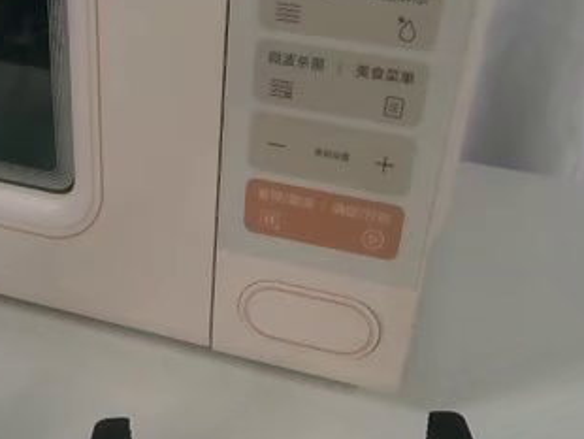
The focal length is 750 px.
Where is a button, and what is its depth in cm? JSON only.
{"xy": [309, 321], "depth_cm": 29.9}
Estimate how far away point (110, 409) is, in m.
0.304
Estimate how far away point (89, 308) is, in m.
0.333
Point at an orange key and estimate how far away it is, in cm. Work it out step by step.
Position in the image: (324, 217)
Edges: (244, 203), (399, 234)
Size in pixels = sqrt((399 - 244)^2 + (234 - 203)^2) = 158 px
True size: about 5.9 cm
Distance = focal length * true size / size in pixels = 750 * 5.9 / 158 = 28.0 cm
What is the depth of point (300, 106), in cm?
25.9
